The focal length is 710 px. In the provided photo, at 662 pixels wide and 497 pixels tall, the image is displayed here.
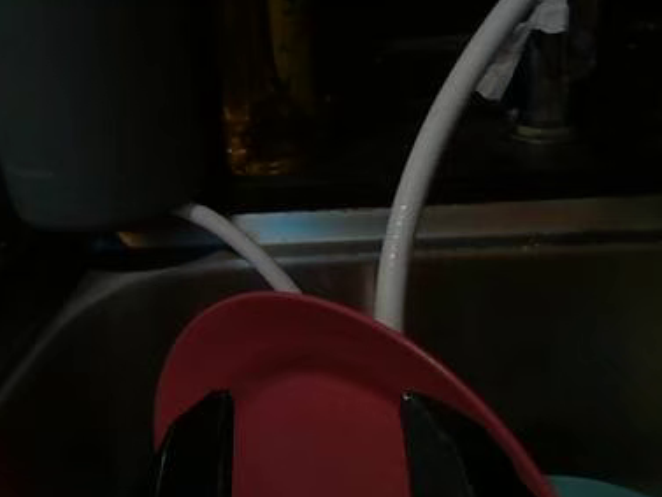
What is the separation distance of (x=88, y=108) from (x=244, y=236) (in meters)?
0.099

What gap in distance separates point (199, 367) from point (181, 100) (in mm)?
145

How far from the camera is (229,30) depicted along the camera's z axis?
366 millimetres

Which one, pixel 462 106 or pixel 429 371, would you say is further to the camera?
pixel 462 106

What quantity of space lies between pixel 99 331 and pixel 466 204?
200 millimetres

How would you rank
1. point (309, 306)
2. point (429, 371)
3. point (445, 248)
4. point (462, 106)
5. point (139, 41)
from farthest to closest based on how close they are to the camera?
point (445, 248)
point (139, 41)
point (462, 106)
point (309, 306)
point (429, 371)

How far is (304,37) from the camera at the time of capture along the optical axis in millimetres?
388

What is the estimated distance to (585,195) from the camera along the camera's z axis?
0.382m

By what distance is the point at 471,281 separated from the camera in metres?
0.373

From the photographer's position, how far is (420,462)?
3.90 inches

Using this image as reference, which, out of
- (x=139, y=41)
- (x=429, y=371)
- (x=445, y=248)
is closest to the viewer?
(x=429, y=371)

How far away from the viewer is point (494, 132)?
0.422m

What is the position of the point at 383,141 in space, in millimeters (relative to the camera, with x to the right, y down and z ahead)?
(29, -63, 434)

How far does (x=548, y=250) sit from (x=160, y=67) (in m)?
0.210

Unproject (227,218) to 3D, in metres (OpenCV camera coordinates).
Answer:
(-0.057, -0.016, 0.384)

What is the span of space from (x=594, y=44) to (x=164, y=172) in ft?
0.707

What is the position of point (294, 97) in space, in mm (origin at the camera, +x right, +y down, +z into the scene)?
(-21, -81, 393)

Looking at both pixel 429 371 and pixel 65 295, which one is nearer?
pixel 429 371

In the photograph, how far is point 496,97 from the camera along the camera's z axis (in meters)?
0.392

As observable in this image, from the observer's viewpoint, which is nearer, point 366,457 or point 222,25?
point 366,457

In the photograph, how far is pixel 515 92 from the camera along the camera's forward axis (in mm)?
397

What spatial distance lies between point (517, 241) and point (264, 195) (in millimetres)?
133

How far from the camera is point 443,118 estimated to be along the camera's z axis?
0.869 feet
